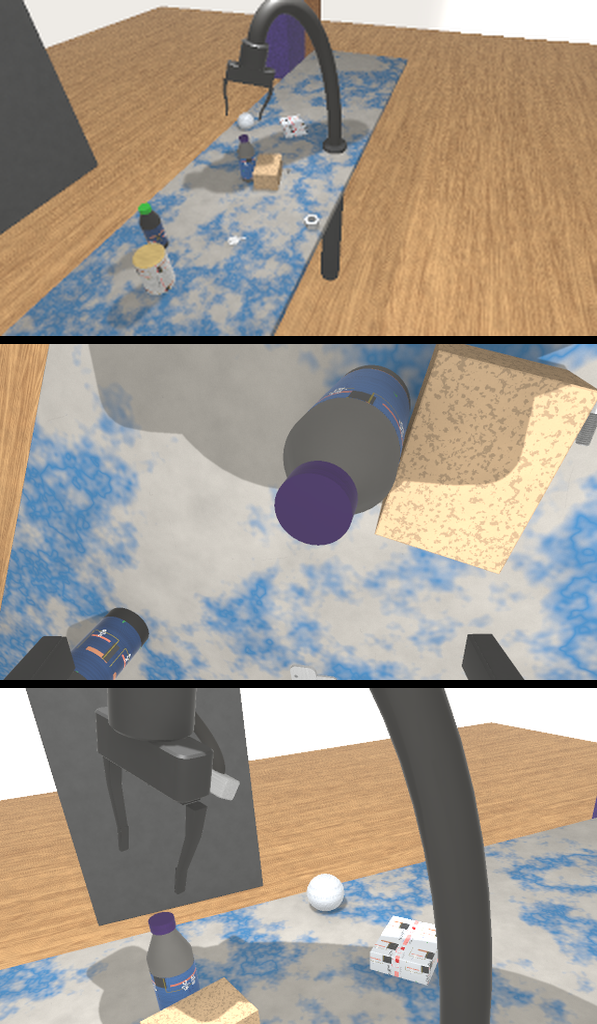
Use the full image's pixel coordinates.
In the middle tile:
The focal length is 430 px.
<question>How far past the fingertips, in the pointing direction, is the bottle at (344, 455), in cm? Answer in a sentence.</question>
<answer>Along the tool axis, the bottle at (344, 455) sits beyond the tool tip by 8.7 cm.</answer>
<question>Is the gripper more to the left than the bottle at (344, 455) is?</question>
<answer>yep</answer>
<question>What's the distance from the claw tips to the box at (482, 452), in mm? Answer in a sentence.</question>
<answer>The box at (482, 452) is located 179 mm from the end effector's fingertips.</answer>
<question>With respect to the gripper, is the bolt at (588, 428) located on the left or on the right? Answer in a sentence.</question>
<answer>To reach the bolt at (588, 428), the hand has to go right.</answer>
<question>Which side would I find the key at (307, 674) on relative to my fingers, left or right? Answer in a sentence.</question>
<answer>The key at (307, 674) is positioned to the gripper's right.</answer>
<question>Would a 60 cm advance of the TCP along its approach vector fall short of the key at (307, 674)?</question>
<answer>nope</answer>
